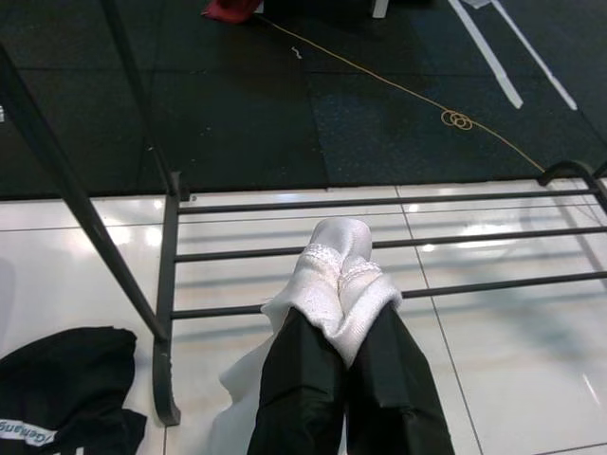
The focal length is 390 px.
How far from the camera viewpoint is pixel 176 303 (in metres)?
0.763

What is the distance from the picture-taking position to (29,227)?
0.815m

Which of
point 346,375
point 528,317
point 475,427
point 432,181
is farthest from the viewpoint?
point 432,181

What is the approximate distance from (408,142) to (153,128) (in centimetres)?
69.6

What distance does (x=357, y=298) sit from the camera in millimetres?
77

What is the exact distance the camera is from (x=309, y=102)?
110.3 cm

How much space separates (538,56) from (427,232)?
954 millimetres

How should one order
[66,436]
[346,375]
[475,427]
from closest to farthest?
[346,375] < [66,436] < [475,427]

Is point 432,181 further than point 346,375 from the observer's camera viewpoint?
Yes

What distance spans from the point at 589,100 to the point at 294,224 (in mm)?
1123

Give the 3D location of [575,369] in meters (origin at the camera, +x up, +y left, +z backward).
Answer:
(-0.290, -0.549, -0.787)

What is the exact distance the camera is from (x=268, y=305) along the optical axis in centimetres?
9.9

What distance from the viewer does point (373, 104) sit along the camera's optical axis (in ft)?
3.713

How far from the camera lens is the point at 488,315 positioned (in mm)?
829

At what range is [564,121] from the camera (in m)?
1.202

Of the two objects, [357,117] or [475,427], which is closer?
[475,427]

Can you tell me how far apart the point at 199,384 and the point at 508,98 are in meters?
1.219

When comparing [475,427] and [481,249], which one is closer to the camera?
[475,427]

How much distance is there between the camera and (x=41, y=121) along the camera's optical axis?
0.854ft

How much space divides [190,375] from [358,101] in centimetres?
85.4

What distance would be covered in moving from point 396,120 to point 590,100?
0.722m

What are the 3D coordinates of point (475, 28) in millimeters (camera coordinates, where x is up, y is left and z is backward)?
(749, -629, -1432)

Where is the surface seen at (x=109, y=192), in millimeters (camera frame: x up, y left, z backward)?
(81, 454, -876)
